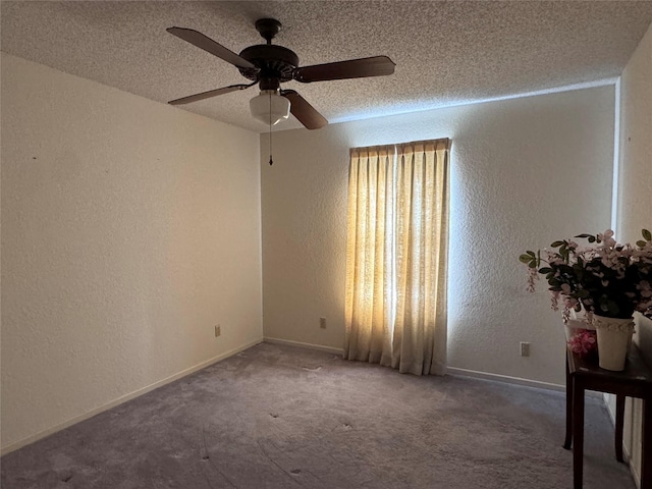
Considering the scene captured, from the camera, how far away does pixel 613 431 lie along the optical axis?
104 inches

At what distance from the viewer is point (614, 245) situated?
180 cm

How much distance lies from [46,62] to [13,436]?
2.30 meters

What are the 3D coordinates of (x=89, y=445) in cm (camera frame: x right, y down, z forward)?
(-147, 125, 254)

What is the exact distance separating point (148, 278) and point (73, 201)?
2.74 ft

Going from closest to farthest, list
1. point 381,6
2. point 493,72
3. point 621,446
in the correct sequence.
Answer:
point 381,6
point 621,446
point 493,72

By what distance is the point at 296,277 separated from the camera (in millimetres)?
4449

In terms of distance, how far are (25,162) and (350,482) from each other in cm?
268

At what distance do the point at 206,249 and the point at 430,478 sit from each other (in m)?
2.69

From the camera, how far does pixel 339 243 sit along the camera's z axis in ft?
13.8

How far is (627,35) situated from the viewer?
7.27 feet

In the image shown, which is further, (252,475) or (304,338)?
(304,338)

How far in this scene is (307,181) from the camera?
4.33 meters

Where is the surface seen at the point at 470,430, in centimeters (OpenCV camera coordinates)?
(95, 122, 270)

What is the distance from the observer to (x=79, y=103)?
2824 millimetres

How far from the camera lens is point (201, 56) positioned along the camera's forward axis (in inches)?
97.2

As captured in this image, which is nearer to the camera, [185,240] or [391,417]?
[391,417]

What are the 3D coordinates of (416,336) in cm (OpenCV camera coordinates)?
(81, 83, 370)

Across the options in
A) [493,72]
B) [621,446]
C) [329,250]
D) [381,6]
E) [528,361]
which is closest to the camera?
[381,6]

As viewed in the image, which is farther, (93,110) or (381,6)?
(93,110)

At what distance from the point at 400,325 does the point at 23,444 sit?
288 centimetres

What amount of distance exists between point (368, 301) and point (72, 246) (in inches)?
98.9

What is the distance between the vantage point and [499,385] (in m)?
3.42
